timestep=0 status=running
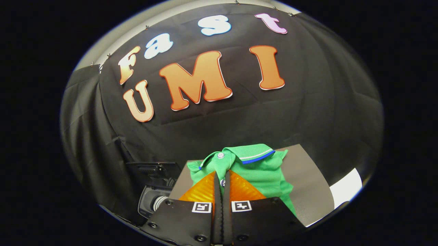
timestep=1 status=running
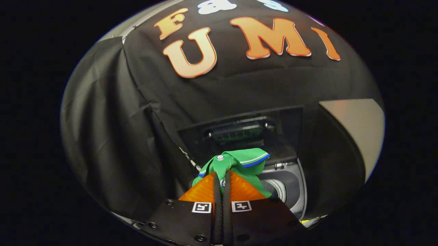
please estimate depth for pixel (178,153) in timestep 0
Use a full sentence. Seen from the camera, pixel (178,153) in timestep 0 lies at a depth of 80.6 centimeters.
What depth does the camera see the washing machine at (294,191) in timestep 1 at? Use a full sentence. From the lens, the washing machine at (294,191) in timestep 1 is about 21.8 centimeters away.
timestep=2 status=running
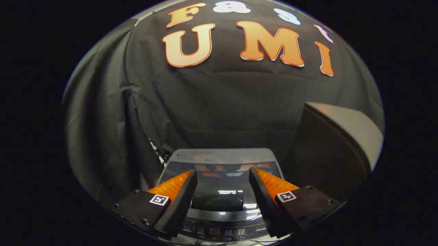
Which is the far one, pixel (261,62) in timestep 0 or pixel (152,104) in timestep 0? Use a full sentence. Of pixel (261,62) in timestep 0 and pixel (152,104) in timestep 0, the one with the larger depth is pixel (152,104) in timestep 0.
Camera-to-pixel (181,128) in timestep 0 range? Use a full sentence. The distance between the lens and pixel (181,128) in timestep 0 is 69.3 centimeters.
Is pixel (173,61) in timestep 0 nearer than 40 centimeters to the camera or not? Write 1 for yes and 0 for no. 0
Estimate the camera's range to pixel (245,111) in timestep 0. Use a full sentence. Looking through the camera, pixel (245,111) in timestep 0 is about 61.6 centimeters away.
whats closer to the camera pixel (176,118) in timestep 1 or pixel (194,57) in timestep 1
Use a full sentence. Of pixel (194,57) in timestep 1 and pixel (176,118) in timestep 1, the one nearer the lens is pixel (194,57) in timestep 1.
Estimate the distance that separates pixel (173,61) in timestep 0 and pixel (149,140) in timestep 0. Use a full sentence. The real-world distance between pixel (173,61) in timestep 0 and pixel (149,140) in timestep 0 is approximately 72.9 centimeters.
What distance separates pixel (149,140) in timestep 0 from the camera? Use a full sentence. Pixel (149,140) in timestep 0 has a depth from the camera of 78.0 centimeters.
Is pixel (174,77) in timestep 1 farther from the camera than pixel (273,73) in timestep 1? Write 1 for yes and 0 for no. 1
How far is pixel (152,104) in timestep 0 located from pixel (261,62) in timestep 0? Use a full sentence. The distance separating pixel (152,104) in timestep 0 and pixel (261,62) in timestep 0 is roughly 73.5 centimeters.
